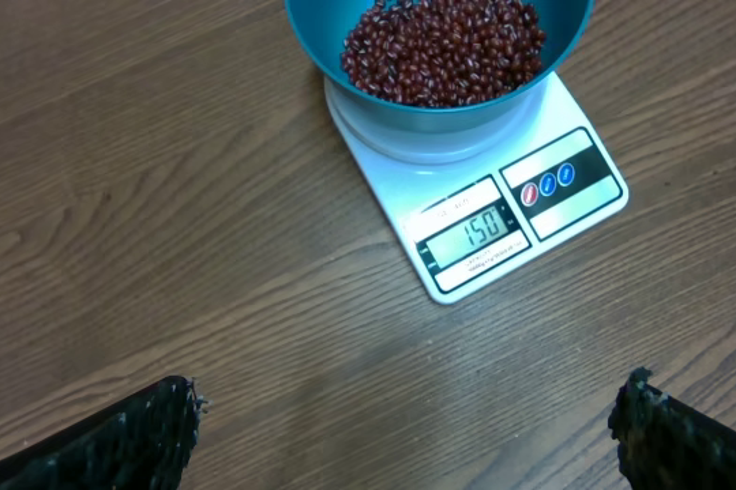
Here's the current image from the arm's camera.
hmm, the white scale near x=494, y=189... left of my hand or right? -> Right.
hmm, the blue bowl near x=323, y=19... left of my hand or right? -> Left.
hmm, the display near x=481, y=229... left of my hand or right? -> Right.
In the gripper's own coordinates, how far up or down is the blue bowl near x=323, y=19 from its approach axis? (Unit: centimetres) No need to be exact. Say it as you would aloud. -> Up: eight centimetres.
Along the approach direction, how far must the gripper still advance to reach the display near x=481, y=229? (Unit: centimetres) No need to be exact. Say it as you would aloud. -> Twenty centimetres.
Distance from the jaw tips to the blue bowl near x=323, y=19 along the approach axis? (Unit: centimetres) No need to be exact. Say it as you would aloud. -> Twenty-three centimetres.
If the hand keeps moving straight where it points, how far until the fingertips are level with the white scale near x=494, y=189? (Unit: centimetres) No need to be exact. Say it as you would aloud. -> Twenty-one centimetres.
